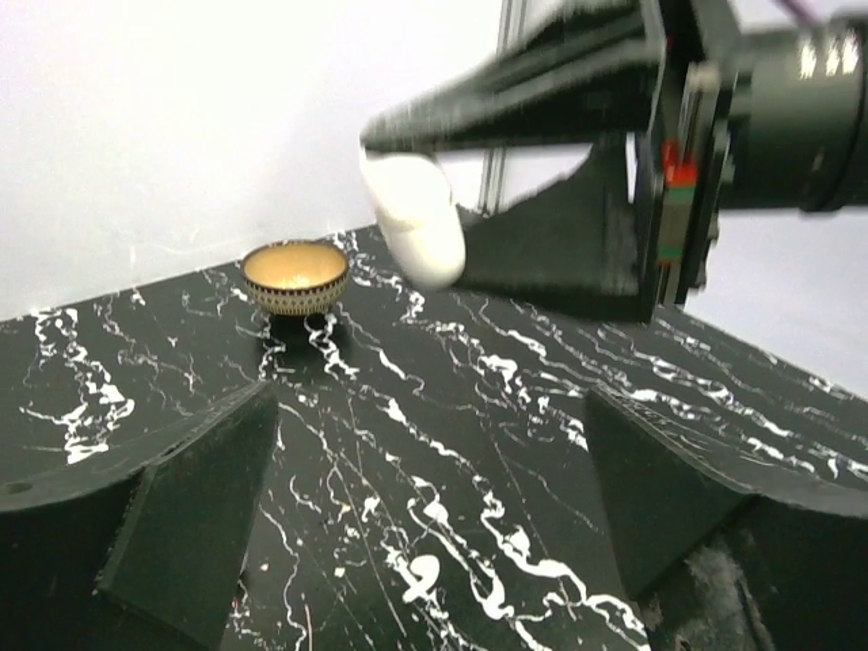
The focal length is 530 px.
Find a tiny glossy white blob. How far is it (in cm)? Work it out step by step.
Location: (422, 571)
Edge pixels: (419, 595), (427, 555)
Apparent size = √((427 - 419)² + (595 - 555)²) = 41 px
Real size ≈ 2.5 cm
Distance = focal length × real size / apparent size = 530 × 2.5 / 41 = 32.3 cm
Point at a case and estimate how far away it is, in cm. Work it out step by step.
Location: (414, 217)
Edge pixels: (397, 155), (440, 286)
Apparent size = √((440 - 397)² + (286 - 155)²) = 138 px
Real size ≈ 4.2 cm
Distance = focal length × real size / apparent size = 530 × 4.2 / 138 = 16.1 cm
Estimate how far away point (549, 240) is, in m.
0.186
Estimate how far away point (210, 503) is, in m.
0.105
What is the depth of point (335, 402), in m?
0.473
